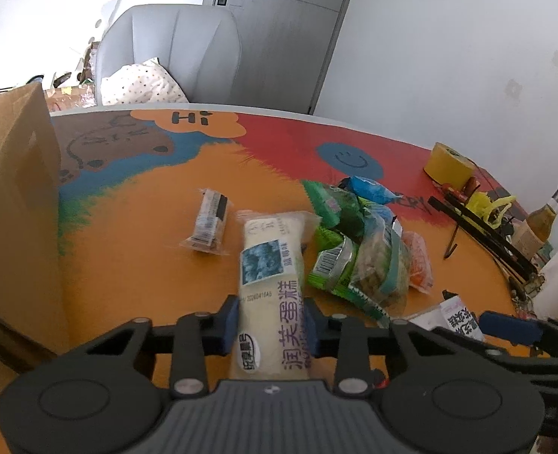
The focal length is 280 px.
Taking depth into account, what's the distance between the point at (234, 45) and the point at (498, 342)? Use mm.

Close to 904 millimetres.

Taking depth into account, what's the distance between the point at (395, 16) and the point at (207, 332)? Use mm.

Close to 1482 millimetres.

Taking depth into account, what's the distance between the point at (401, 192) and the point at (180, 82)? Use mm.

Close to 783 millimetres.

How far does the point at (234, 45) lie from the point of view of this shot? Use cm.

71.1 centimetres, roughly.

